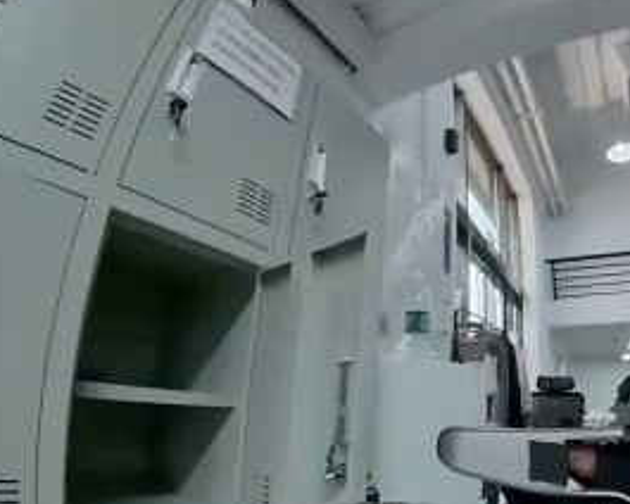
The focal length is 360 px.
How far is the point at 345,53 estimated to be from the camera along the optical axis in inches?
67.79

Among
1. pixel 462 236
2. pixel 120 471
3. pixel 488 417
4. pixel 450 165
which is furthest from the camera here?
pixel 462 236

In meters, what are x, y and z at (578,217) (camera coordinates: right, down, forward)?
(4.890, -0.854, 5.783)

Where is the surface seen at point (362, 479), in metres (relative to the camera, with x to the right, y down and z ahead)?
(0.042, 0.221, 0.304)

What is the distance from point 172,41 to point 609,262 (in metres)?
7.128

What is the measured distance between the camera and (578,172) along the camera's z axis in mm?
5833

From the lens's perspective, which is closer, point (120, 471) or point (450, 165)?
point (120, 471)

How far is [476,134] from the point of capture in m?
4.742

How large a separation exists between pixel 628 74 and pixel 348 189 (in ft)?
16.386

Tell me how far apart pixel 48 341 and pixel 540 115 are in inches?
238.52

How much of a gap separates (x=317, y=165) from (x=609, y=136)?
6.481 metres

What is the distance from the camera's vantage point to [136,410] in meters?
0.721

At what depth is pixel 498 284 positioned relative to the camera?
429.9 centimetres

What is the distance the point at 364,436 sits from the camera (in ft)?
1.044

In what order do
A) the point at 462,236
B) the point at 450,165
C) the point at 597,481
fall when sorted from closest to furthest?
the point at 597,481
the point at 450,165
the point at 462,236

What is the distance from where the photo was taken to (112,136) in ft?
1.460

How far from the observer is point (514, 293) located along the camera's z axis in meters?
4.946

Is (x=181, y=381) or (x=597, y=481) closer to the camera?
(x=597, y=481)

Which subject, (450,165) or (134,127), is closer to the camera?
(134,127)

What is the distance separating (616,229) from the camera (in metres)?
5.183

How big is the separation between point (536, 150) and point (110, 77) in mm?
6300

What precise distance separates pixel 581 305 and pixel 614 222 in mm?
1673

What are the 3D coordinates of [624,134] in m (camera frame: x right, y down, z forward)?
(4.832, -2.174, 4.597)
